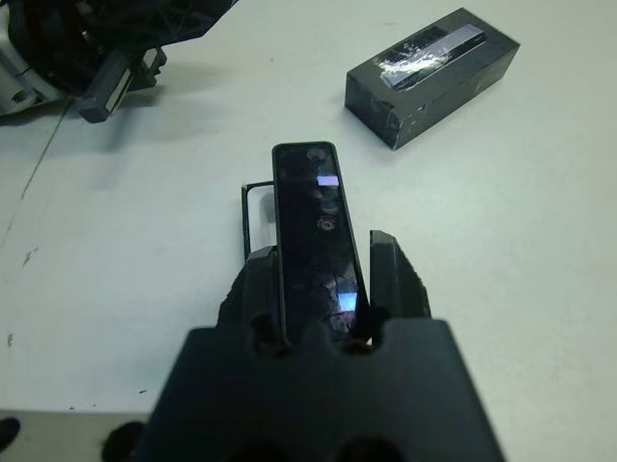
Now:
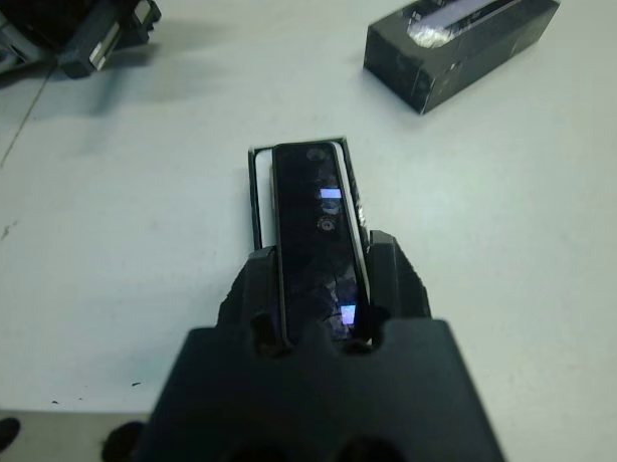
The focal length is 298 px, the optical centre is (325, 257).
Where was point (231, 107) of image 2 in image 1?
[227, 144]
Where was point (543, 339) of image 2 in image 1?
[499, 350]
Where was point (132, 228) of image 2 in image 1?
[139, 253]
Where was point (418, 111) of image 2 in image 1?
[391, 147]
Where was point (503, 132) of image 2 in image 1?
[469, 163]
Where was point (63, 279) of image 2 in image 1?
[79, 299]
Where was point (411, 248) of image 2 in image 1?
hidden
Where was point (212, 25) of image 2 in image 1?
[211, 69]
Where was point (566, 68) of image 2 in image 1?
[529, 102]
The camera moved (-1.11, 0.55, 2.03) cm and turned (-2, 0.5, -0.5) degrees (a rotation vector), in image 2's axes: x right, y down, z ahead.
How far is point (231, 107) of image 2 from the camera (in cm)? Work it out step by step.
Same point in image 1: (227, 144)
Lens distortion: small
With the camera's turn undone = (227, 144) rotated by (2, -0.5, 0.5) degrees = (224, 131)
Disparity in y = 131 − 107 = 24 px
Pixels from centre = 131 − 257 = -126 px
Depth = (focal length × move down − pixels from centre × move ahead) ÷ disparity = (298 × 0.55 − (-126) × 2.03) ÷ 24 = (163.9 − (-255.78)) ÷ 24 = 419.68 ÷ 24 = 17.5 cm
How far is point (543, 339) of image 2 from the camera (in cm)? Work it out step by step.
Same point in image 1: (499, 350)
Lens distortion: small
With the camera's turn undone = (499, 350) rotated by (2, -0.5, 0.5) degrees = (493, 340)
Disparity in x = 493 − 543 = -50 px
Pixels from centre = 493 − 325 = 168 px
Depth = (focal length × move right − pixels from centre × move ahead) ÷ disparity = (298 × (-1.11) − 168 × 2.03) ÷ (-50) = (-330.78 − 341.04) ÷ (-50) = -671.82 ÷ (-50) = 13.4 cm
